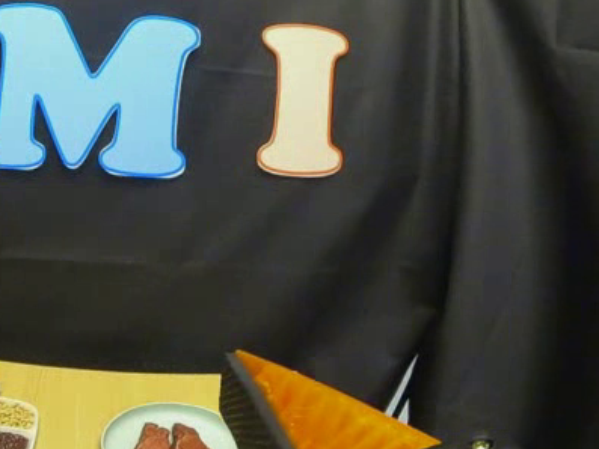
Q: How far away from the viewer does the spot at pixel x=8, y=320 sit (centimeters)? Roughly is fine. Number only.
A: 74
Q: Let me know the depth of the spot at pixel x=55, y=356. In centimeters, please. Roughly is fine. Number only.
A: 80
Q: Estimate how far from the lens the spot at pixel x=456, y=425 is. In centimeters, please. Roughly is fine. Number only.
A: 89
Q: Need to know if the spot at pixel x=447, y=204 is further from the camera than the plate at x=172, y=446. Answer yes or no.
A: yes
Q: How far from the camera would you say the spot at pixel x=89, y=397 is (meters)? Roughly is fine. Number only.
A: 0.68
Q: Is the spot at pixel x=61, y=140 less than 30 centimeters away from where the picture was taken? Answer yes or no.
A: no
